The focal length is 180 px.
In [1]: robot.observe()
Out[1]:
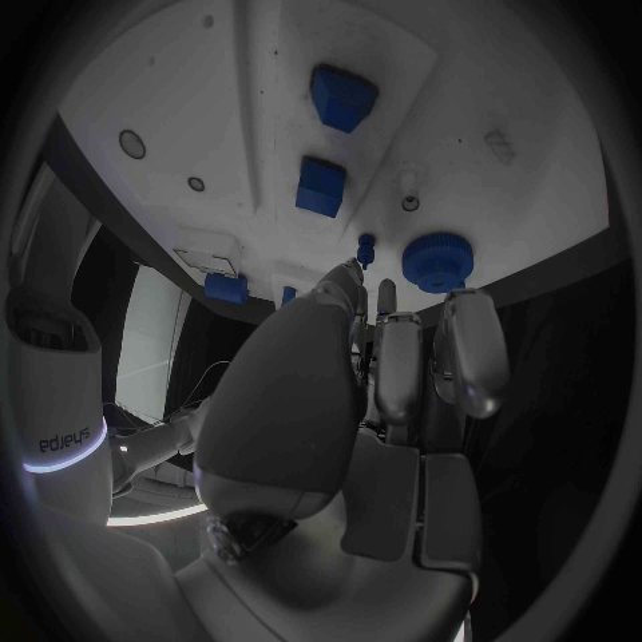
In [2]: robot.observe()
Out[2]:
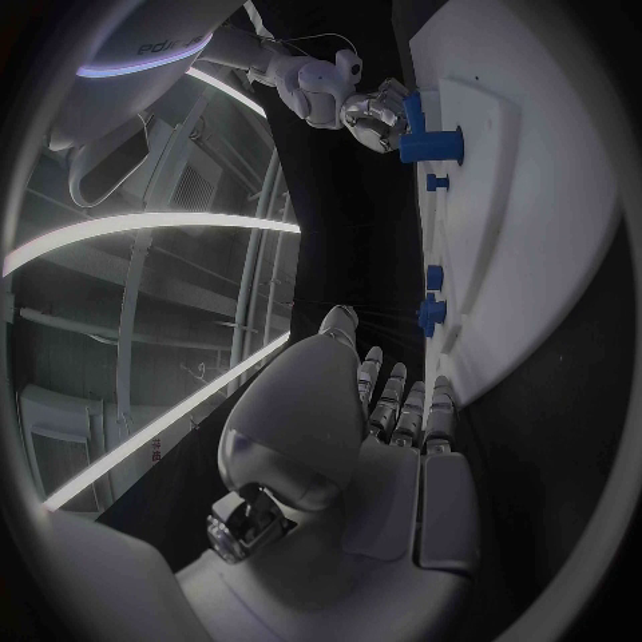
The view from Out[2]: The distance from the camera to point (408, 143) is 7.8 cm.
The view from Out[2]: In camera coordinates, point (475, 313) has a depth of 8.5 cm.
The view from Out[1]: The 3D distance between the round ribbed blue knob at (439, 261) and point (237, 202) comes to 14.0 cm.
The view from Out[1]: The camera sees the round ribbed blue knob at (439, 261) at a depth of 10.8 cm.
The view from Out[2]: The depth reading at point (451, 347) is 13.3 cm.
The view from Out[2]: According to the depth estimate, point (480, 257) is 6.7 cm from the camera.
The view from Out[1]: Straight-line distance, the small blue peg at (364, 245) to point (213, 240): 13.8 cm.
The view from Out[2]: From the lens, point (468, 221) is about 7.3 cm away.
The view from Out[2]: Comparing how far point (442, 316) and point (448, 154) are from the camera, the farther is point (442, 316).
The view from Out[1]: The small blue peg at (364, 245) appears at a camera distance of 12.8 cm.
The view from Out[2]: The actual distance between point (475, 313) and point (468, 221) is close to 4.3 cm.
